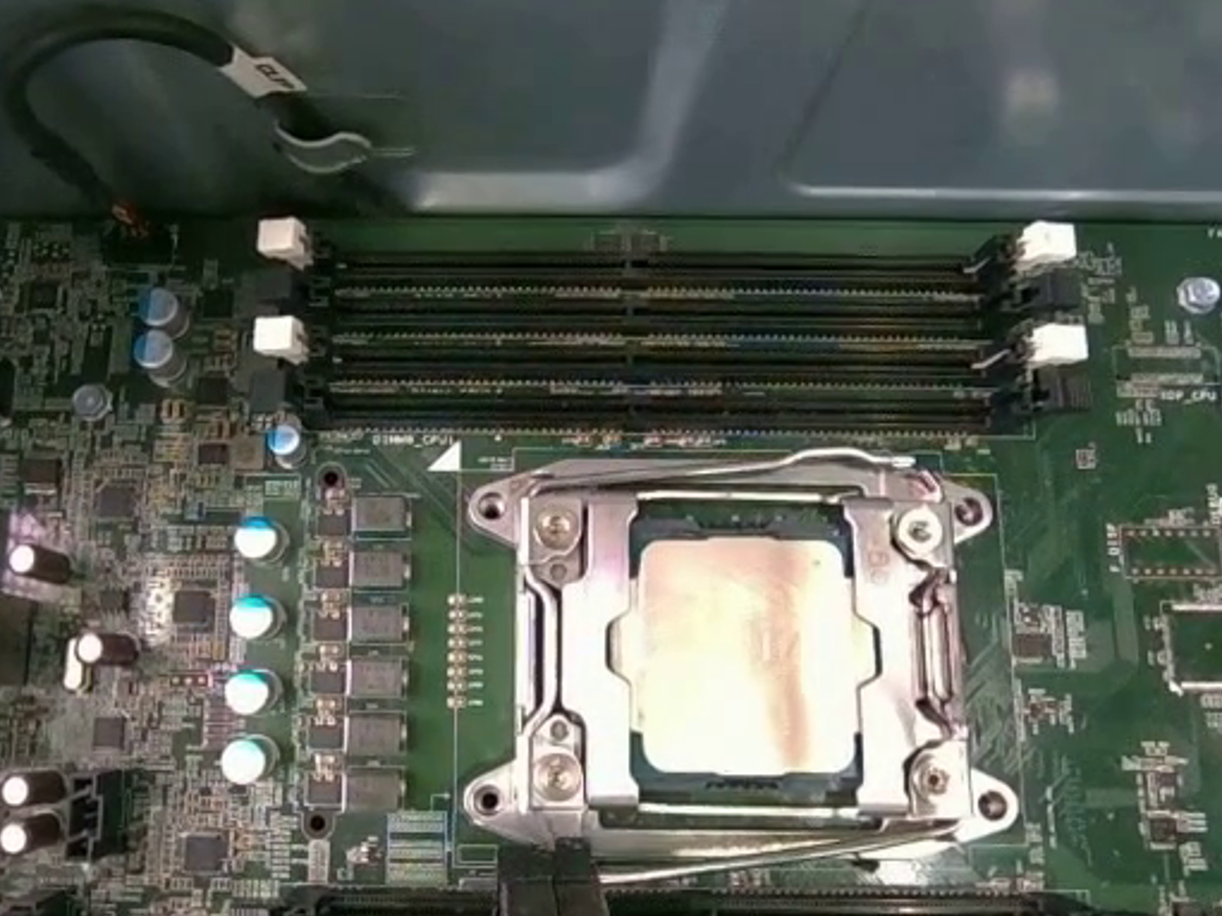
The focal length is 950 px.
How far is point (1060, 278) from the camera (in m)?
0.176
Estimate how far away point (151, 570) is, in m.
0.186
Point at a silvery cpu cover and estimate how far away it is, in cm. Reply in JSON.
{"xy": [567, 654], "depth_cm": 17.7}
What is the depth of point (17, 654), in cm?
18.0
